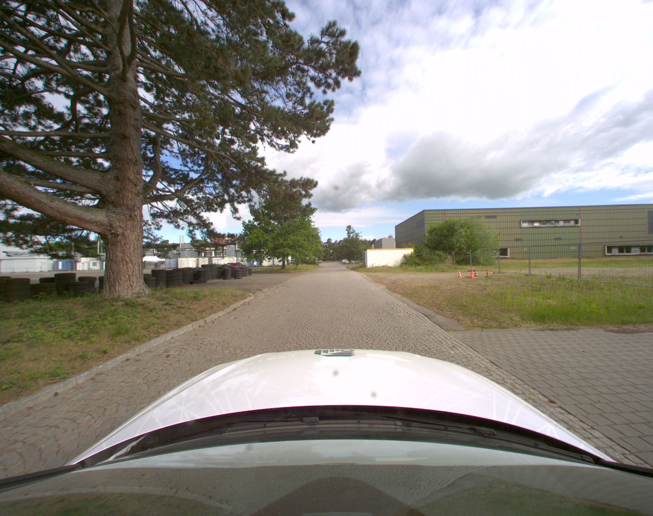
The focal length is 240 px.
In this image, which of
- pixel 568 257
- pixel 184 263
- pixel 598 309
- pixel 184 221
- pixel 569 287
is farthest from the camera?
pixel 184 263

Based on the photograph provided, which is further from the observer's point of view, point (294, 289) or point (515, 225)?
point (515, 225)

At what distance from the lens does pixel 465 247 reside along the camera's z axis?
1177 inches

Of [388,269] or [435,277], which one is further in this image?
[388,269]

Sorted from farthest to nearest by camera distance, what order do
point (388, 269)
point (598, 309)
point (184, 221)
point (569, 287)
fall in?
1. point (388, 269)
2. point (184, 221)
3. point (569, 287)
4. point (598, 309)

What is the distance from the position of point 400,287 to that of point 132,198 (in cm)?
1155

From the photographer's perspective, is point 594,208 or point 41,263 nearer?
point 594,208

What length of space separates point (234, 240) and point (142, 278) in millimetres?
6910

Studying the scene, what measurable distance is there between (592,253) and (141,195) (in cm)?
6651

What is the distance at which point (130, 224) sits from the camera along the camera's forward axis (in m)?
7.46

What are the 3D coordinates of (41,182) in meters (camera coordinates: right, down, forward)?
(-7.62, -1.93, 6.43)

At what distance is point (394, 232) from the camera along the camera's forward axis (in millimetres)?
69249

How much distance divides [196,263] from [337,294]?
232 ft

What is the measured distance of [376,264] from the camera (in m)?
32.2

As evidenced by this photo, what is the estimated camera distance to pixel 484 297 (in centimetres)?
921

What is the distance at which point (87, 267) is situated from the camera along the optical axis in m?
69.9

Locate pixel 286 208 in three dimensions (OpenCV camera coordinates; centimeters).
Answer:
(-239, -255, 1321)

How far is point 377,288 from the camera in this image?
12.7 metres

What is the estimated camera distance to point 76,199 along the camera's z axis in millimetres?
12315

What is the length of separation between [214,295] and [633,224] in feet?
233

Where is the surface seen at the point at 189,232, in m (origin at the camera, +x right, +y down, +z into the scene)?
(-7.06, -1.20, 12.18)

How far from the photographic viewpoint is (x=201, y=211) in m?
15.1

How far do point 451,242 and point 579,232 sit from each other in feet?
115
